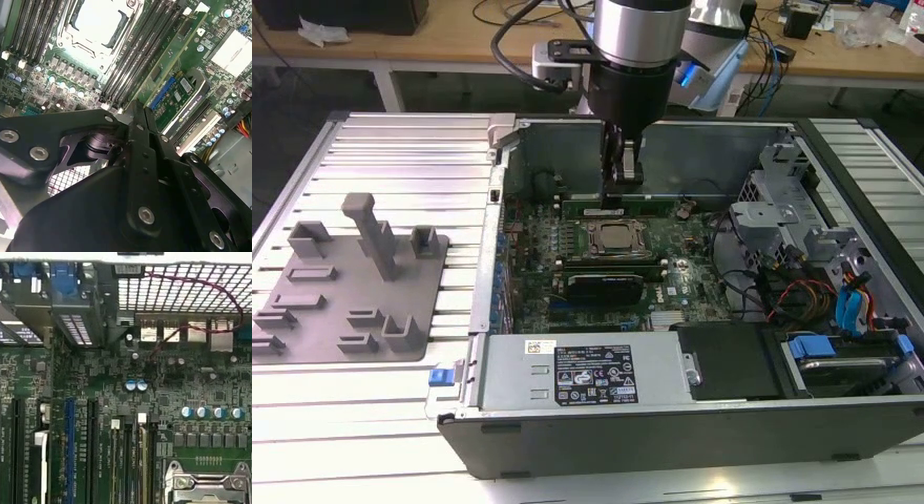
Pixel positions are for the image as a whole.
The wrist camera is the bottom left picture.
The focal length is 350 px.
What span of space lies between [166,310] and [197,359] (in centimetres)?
5.6

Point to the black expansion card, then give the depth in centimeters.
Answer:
(38, 494), 21.2 centimeters

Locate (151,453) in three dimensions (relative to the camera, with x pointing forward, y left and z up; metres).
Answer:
(0.282, -0.021, -0.062)

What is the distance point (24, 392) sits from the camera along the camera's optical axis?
289 mm

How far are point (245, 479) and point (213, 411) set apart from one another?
6.1cm

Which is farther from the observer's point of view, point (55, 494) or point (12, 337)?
point (12, 337)

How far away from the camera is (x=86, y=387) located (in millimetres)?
290

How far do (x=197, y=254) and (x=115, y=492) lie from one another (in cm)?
20.0

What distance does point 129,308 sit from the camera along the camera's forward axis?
25.6 cm

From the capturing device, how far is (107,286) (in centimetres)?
20.9

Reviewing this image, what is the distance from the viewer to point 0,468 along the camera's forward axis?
0.920 ft

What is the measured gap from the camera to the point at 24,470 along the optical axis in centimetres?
27.8

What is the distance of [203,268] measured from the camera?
0.599 ft

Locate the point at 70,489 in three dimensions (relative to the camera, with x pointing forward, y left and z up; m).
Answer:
(0.273, 0.045, -0.089)

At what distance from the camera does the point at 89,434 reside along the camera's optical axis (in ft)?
0.92

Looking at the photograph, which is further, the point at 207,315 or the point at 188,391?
the point at 188,391

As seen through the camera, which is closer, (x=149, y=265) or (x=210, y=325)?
(x=149, y=265)

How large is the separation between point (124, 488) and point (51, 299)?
165 mm
